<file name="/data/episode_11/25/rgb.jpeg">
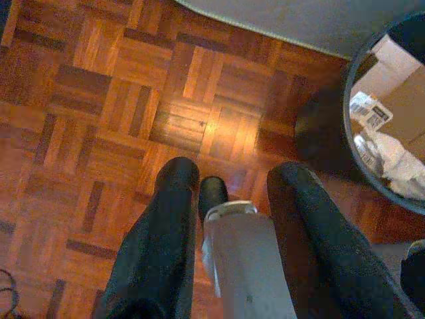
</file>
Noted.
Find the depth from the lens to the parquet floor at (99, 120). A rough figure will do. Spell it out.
Sixty-three centimetres.

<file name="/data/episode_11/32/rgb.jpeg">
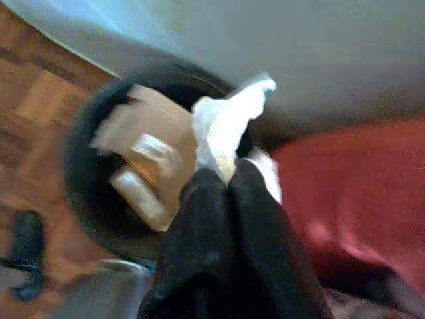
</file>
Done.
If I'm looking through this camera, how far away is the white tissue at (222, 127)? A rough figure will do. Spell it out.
Nine centimetres.

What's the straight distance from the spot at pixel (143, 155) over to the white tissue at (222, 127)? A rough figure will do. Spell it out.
Forty-two centimetres.

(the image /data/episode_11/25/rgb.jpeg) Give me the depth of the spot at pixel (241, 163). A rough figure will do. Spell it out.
Sixty-four centimetres.

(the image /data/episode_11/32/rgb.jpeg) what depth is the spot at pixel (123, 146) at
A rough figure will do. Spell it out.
Forty-nine centimetres.

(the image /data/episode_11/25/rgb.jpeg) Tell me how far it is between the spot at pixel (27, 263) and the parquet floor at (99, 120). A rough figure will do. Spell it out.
Thirty-seven centimetres.

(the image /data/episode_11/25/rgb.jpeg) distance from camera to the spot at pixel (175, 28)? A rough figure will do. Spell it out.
Sixty-three centimetres.

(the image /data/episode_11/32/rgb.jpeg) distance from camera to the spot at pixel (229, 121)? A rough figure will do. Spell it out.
Ten centimetres.

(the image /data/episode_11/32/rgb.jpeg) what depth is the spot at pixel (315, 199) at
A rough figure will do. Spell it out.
Twenty-four centimetres.

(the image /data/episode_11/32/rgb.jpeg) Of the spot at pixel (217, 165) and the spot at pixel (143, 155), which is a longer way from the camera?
The spot at pixel (143, 155).

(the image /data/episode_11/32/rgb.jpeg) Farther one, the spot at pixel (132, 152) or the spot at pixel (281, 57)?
The spot at pixel (132, 152).

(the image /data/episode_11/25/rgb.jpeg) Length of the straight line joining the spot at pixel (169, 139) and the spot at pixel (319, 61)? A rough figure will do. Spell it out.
Forty centimetres.

